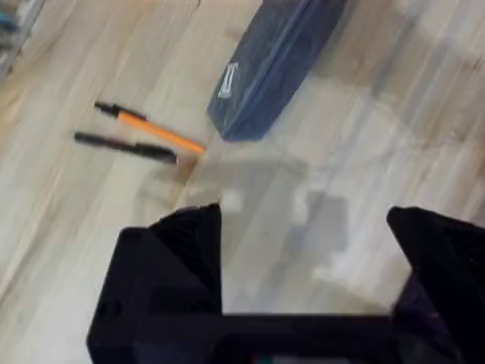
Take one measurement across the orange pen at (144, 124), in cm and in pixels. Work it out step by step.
Actual size ~ 14.2 cm
Edges: (99, 102), (201, 153)
Size in the image = sqrt((201 - 99)**2 + (153 - 102)**2) = 114 px
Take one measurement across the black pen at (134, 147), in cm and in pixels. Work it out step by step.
Actual size ~ 12.7 cm
Edges: (75, 134), (177, 157)
Size in the image = sqrt((177 - 75)**2 + (157 - 134)**2) = 105 px
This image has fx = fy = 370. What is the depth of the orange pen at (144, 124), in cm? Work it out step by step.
Distance from the camera = focal length * actual size / size in the image = 370 * 14.2 / 114 = 46.1 cm
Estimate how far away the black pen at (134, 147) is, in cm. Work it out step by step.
Distance from the camera = focal length * actual size / size in the image = 370 * 12.7 / 105 = 44.8 cm
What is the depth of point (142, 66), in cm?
45.6
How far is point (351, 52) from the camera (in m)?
0.45
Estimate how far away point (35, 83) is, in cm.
45.9
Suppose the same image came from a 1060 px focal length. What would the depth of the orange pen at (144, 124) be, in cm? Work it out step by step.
Distance from the camera = focal length * actual size / size in the image = 1060 * 14.2 / 114 = 132.0 cm
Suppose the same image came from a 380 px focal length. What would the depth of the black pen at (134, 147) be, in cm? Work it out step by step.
Distance from the camera = focal length * actual size / size in the image = 380 * 12.7 / 105 = 46.0 cm
